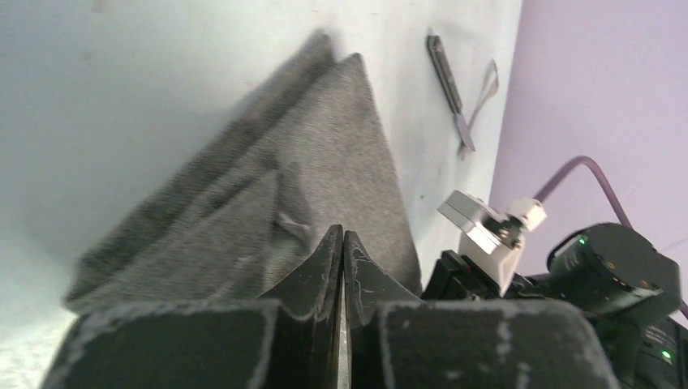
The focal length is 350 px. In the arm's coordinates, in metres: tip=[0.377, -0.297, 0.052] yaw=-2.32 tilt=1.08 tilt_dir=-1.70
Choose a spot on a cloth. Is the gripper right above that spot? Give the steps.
Cloth: at (292, 174)
Spot straight below the gripper: (289, 222)
Offset right in the image ≈ 0.008 m
Offset up in the image ≈ 0.021 m
Image right, in the arm's axes = (cos(yaw), sin(yaw)) = (cos(-2.32), sin(-2.32)) = (-0.681, -0.732)
Image up, in the arm's axes = (-sin(yaw), cos(yaw)) = (0.732, -0.681)
Move = offset right · image right + offset up · image up = 0.008 · (-0.681, -0.732) + 0.021 · (0.732, -0.681) = (0.010, -0.020) m
Target = tip + move = (0.377, -0.297) + (0.010, -0.020) = (0.387, -0.317) m
Distance to move = √(0.010² + (-0.020)²) = 0.022 m
Lined up (within 0.02 m)? 0.022 ≥ 0.02, so no
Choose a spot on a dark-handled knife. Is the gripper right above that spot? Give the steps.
Dark-handled knife: at (436, 49)
Spot straight below the gripper: (289, 222)
Offset right in the image ≈ 0.193 m
Offset up in the image ≈ 0.084 m
Image right, in the arm's axes = (cos(yaw), sin(yaw)) = (cos(-2.32), sin(-2.32)) = (-0.681, -0.732)
Image up, in the arm's axes = (-sin(yaw), cos(yaw)) = (0.732, -0.681)
Move = offset right · image right + offset up · image up = 0.193 · (-0.681, -0.732) + 0.084 · (0.732, -0.681) = (-0.070, -0.198) m
Target = tip + move = (0.377, -0.297) + (-0.070, -0.198) = (0.307, -0.495) m
Distance to move = √((-0.070)² + (-0.198)²) = 0.210 m
Lined up (within 0.02 m)? 0.210 ≥ 0.02, so no
